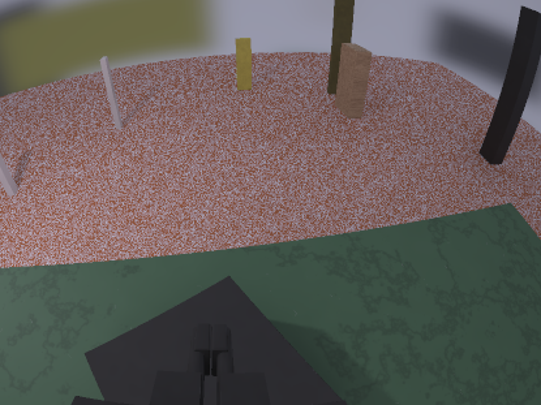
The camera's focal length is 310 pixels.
Measured from the camera, the box at (x=252, y=349) is twenty-six centimetres away.
Taking depth into account, the point at (x=342, y=72) and the box at (x=252, y=349) are two hundred seventy-five centimetres apart.
Of the point at (x=187, y=137) and the point at (x=445, y=400), the one sitting further away is the point at (x=187, y=137).
The range offset of the point at (x=288, y=138) beyond the point at (x=316, y=253) is one hundred eighty-eight centimetres.
The actual distance between the point at (x=316, y=253) and the point at (x=445, y=400) is close to twenty-seven centimetres.
Seen from the camera, the point at (x=342, y=72) lies at a depth of two hundred fifty-nine centimetres.
The nearer to the camera, of the point at (x=231, y=158) and the point at (x=117, y=210), is the point at (x=117, y=210).
Measured point to point, the point at (x=288, y=138) and the point at (x=117, y=210) are one hundred thirty-four centimetres apart.
